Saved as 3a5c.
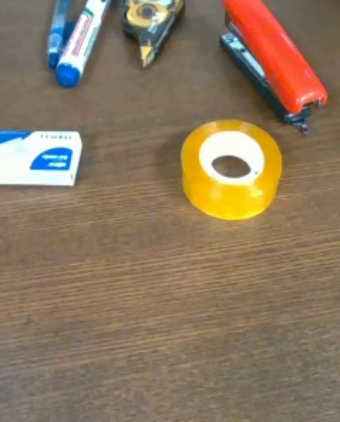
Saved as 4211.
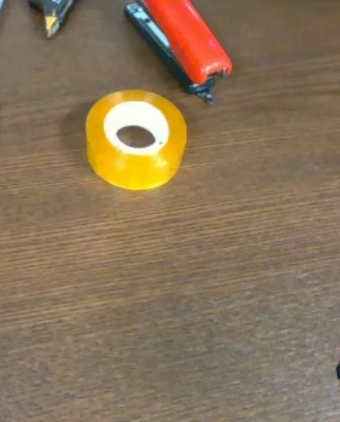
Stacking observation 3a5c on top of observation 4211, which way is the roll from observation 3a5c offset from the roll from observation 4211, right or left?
right
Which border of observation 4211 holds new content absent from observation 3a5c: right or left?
right
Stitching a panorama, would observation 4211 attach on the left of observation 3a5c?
no
